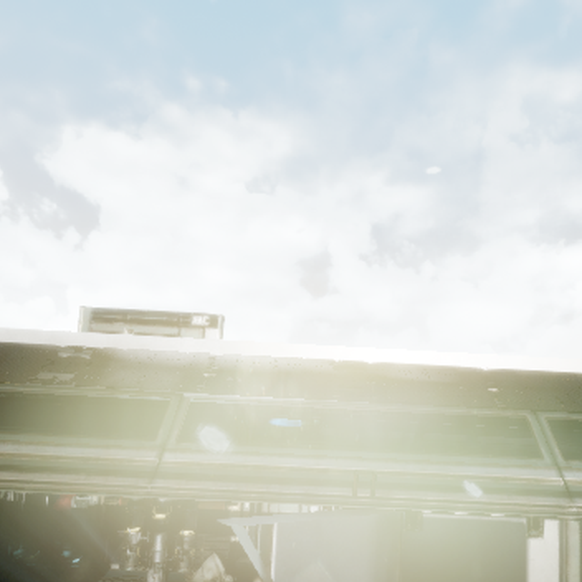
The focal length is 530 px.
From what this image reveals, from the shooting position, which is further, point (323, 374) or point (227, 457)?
point (323, 374)

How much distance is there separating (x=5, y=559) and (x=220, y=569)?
5031 mm

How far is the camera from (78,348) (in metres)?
7.24

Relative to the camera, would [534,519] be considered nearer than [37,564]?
Yes

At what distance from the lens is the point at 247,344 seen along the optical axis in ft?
24.4

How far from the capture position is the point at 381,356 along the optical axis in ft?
24.0

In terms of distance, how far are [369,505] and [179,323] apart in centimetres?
686

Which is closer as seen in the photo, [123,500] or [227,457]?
[227,457]

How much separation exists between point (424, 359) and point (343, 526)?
4109 mm

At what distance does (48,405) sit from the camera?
10780 millimetres

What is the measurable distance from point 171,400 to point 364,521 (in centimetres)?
242

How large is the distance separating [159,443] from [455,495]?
8.76 feet

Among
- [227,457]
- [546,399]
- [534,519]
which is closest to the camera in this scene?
[534,519]

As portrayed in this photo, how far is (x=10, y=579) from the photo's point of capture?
34.3ft

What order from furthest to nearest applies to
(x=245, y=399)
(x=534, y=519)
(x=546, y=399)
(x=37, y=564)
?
(x=37, y=564) > (x=546, y=399) > (x=245, y=399) > (x=534, y=519)

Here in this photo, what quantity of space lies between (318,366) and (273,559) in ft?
12.8

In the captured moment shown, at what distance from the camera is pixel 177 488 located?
14.1 feet

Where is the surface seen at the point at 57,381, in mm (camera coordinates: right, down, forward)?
(-2804, 1145, 6492)

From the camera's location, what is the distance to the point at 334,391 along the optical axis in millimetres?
6416

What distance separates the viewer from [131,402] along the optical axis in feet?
31.9

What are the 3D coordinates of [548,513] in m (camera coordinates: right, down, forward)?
(2.14, 1.86, 4.02)

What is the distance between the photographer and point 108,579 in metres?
10.6

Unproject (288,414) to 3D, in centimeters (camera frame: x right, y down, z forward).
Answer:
(-3, 235, 961)
